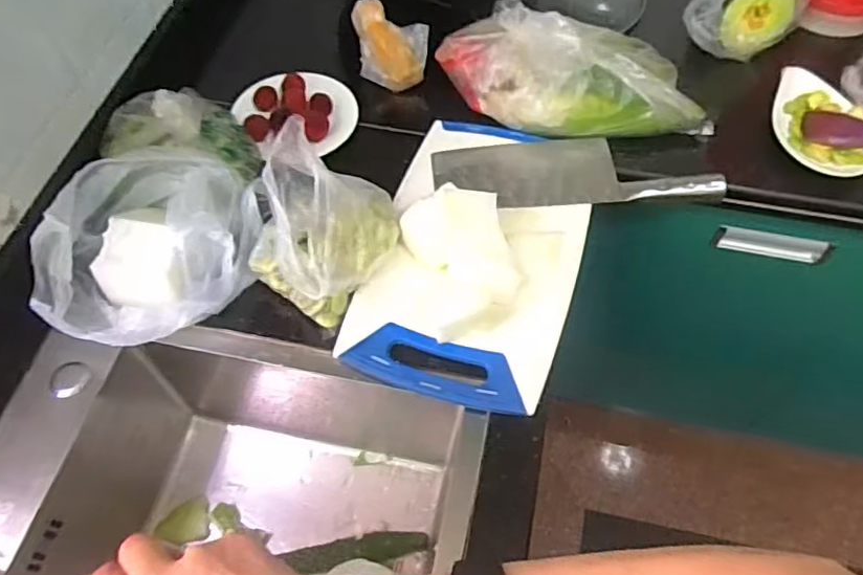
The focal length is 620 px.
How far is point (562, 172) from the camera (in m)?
0.70
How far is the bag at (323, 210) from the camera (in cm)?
60.3
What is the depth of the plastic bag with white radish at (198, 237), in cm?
62.4
